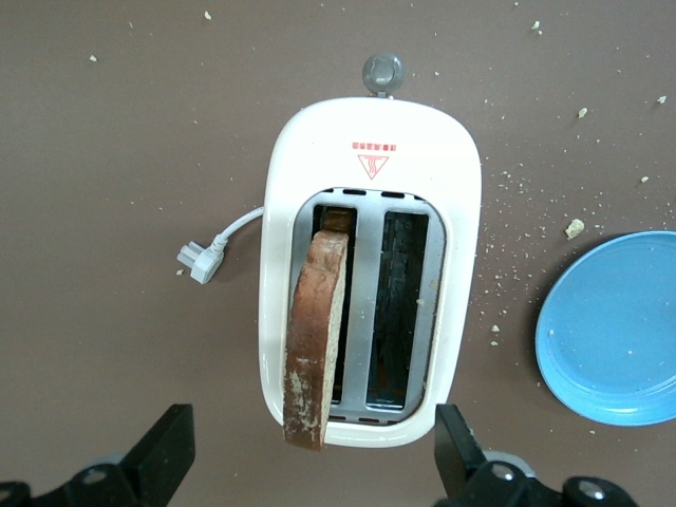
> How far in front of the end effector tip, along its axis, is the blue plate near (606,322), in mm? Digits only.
242
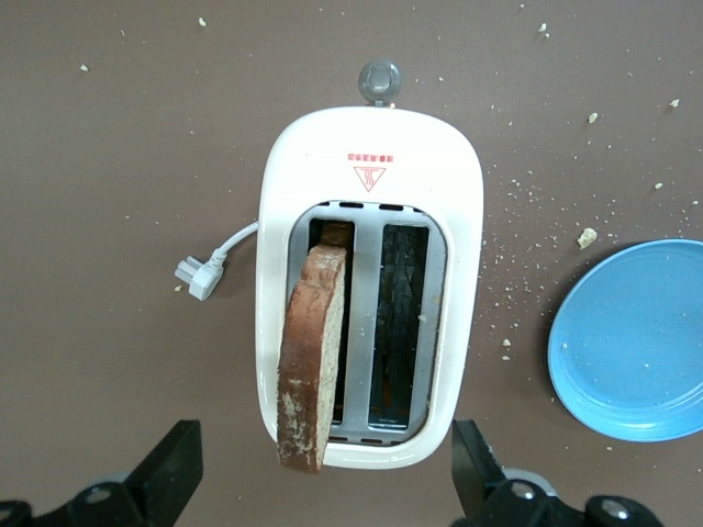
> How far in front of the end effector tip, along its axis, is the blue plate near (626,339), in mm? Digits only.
242
